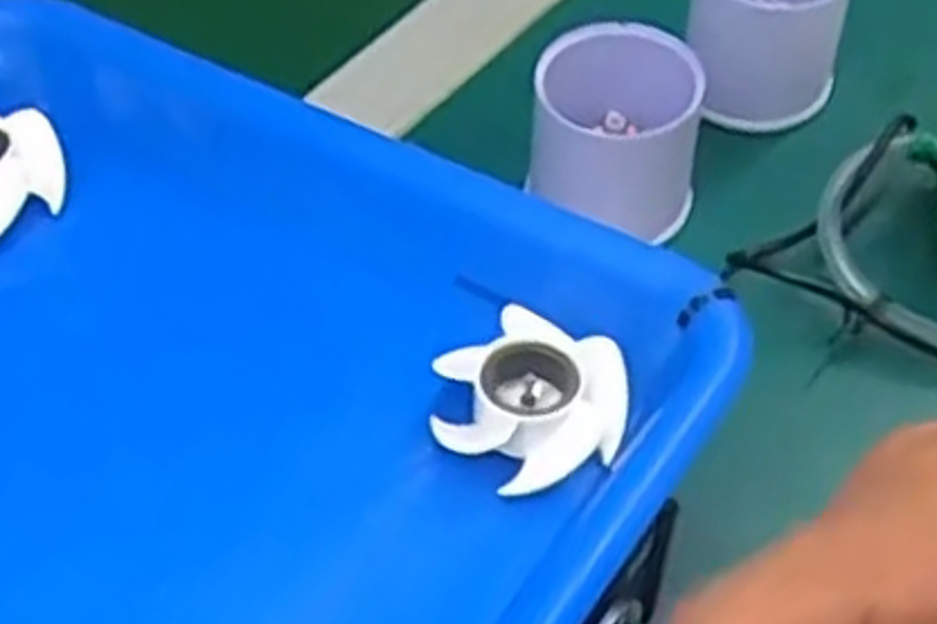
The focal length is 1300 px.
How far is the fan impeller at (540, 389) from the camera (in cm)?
30.4
